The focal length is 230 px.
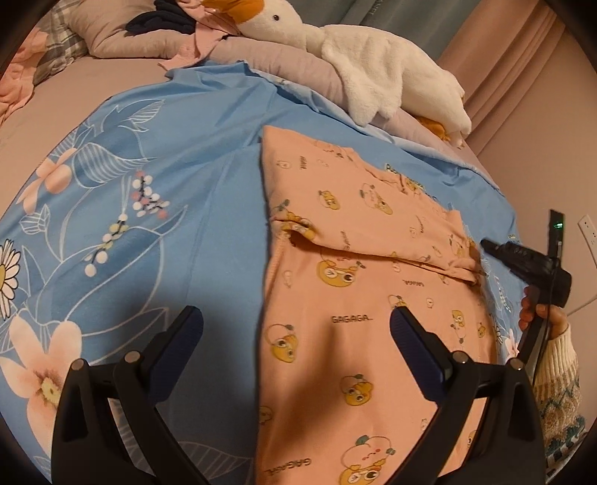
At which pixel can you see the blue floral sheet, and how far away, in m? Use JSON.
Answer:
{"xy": [131, 224], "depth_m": 0.127}

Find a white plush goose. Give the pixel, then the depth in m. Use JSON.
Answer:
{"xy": [355, 56], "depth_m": 0.371}

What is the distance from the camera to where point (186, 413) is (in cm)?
8.7

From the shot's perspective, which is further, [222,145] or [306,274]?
[222,145]

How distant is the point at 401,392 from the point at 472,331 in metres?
0.167

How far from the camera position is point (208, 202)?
168 mm

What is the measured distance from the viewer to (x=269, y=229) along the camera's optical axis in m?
0.180

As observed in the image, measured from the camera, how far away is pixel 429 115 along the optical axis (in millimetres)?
477

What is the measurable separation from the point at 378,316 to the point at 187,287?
144mm

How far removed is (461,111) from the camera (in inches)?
17.20

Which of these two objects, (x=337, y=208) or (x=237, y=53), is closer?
(x=337, y=208)

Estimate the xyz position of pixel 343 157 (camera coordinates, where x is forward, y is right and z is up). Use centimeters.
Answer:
(28.5, 5.8, 11.6)

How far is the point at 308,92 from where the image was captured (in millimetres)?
340

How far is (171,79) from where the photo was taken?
25.9 centimetres

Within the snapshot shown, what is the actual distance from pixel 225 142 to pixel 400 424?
0.975 feet

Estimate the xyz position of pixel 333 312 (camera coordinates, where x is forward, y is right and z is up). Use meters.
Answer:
(0.159, 0.024, -0.049)

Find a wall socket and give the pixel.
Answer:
(588, 228)

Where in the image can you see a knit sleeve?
[558, 370]

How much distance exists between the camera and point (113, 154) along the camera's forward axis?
0.470 feet

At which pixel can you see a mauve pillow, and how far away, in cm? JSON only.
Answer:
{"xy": [284, 63], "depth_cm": 34.2}

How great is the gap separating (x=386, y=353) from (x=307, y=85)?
44.2 cm

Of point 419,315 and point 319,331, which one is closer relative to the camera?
point 319,331
